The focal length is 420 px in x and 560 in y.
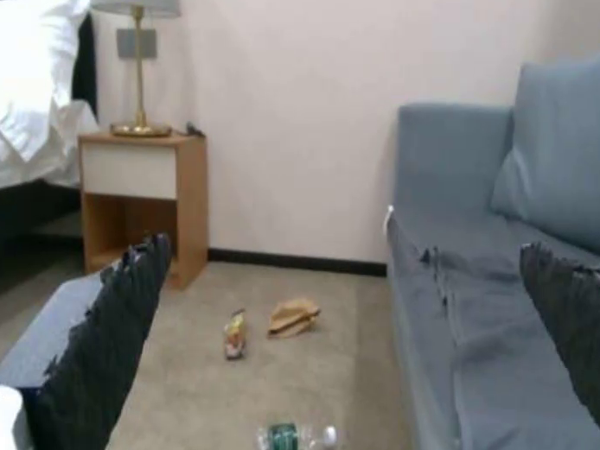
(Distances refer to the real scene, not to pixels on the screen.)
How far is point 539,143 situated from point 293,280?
1.008 metres

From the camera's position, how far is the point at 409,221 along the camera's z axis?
1337 mm

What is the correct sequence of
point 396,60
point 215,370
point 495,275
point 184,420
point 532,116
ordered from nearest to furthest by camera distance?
point 495,275 < point 184,420 < point 215,370 < point 532,116 < point 396,60

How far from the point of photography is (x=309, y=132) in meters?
1.870

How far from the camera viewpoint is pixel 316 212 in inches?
75.40

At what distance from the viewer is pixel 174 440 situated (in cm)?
96.2

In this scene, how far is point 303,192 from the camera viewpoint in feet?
6.266

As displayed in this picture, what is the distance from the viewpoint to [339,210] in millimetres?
1901

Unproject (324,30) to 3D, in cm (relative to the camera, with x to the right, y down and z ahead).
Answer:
(10.5, -61.1, 180.1)

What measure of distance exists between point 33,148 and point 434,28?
1.508m

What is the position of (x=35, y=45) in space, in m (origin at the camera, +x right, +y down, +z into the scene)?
(-1.034, -0.527, 1.693)

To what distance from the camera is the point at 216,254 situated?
2.004 metres

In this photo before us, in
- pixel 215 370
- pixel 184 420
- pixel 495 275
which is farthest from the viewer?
pixel 215 370

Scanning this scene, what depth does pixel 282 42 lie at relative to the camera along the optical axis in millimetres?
1834

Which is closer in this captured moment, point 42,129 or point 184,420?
point 184,420

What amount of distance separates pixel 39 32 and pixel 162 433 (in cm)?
139.4

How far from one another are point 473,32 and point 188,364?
4.761 feet

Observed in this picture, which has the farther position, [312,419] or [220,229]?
[220,229]

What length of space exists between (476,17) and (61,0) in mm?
1717

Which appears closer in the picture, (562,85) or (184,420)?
(184,420)

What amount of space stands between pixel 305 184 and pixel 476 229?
32.56 inches

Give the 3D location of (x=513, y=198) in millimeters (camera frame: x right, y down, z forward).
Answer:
(734, -68, 1429)

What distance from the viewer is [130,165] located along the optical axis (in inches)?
63.59
